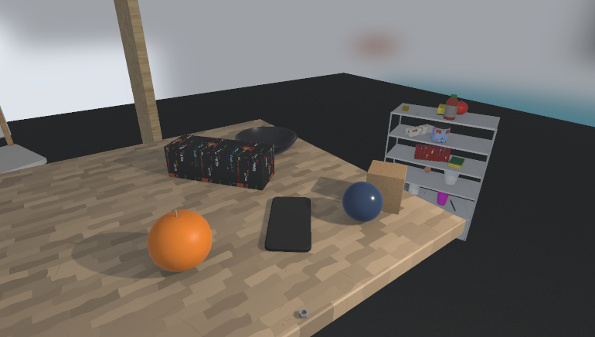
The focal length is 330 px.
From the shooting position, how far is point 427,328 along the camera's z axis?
1417mm

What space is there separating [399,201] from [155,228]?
380mm

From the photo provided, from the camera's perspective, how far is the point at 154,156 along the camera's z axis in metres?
0.777

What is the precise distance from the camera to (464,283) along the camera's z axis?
1.649 metres

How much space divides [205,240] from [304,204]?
0.674 ft

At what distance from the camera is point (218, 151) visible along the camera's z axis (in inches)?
25.00

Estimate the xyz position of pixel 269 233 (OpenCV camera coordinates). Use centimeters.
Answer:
(-4.3, 9.9, 51.0)

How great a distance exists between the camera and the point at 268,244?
1.593 ft

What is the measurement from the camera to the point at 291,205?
1.906ft

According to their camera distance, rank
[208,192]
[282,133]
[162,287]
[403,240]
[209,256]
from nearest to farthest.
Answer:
[162,287]
[209,256]
[403,240]
[208,192]
[282,133]

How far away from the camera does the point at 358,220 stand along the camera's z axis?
533 millimetres

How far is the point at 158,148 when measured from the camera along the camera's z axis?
818 mm

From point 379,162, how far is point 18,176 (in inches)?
28.84

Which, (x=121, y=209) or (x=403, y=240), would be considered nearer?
(x=403, y=240)

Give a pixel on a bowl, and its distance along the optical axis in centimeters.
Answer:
(270, 137), 85.6 centimeters

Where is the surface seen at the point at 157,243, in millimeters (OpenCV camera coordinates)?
(-173, 93, 407)

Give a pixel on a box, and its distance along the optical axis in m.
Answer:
[221, 161], 0.635 m

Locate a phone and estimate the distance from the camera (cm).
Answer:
(289, 225), 52.8 cm

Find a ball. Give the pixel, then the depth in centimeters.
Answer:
(362, 202), 51.4 centimeters

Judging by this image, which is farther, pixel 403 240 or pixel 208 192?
pixel 208 192

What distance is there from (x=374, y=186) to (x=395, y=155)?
5.049 feet
